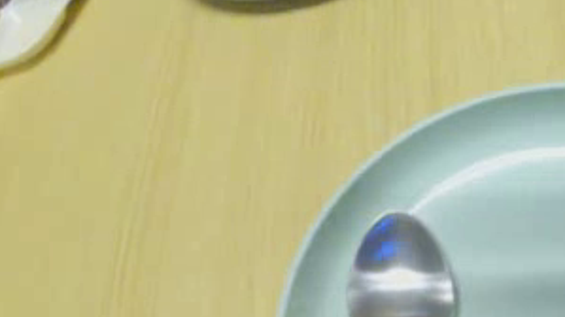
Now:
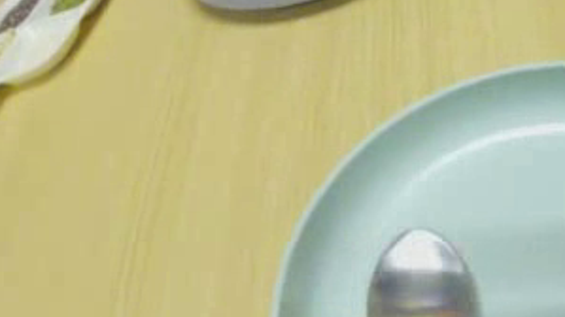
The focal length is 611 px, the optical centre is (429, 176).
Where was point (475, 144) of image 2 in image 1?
[479, 155]
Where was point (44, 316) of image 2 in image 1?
out of view
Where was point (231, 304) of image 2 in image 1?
[228, 313]
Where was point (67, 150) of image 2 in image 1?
[55, 142]
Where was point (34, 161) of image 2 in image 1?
[21, 153]
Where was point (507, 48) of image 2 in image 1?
[511, 51]
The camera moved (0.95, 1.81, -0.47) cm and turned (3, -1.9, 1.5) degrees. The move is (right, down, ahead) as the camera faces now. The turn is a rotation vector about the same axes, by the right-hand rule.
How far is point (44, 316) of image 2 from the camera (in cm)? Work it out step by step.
Same point in image 1: out of view, so can't triangulate
Depth by eye ≈ 25.7 cm
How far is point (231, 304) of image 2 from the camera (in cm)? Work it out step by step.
Same point in image 1: (228, 313)
Lens distortion: too large to triangulate
Depth by eye ≈ 24.3 cm
